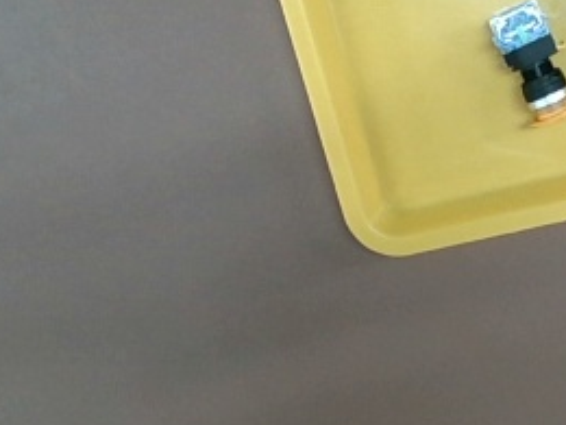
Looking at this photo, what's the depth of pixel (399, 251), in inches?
About 22.8 inches.

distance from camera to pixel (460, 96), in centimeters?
About 56.6 centimeters.

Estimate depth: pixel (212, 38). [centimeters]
About 59.5 centimeters.

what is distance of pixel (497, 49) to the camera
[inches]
About 21.7 inches.

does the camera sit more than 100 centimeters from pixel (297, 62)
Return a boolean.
False

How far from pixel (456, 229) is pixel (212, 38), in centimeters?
About 21.1 centimeters.

